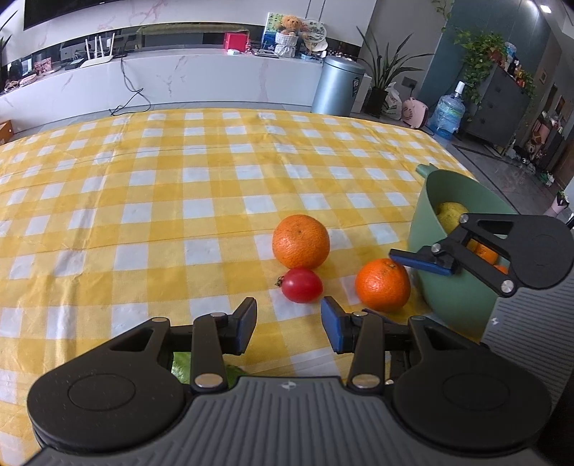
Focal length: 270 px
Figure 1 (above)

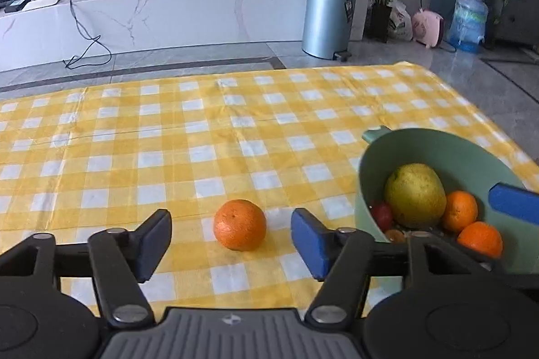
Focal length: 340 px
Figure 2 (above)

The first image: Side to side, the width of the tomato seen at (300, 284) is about 29 millimetres.
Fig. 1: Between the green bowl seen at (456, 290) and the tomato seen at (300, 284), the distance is 122 millimetres.
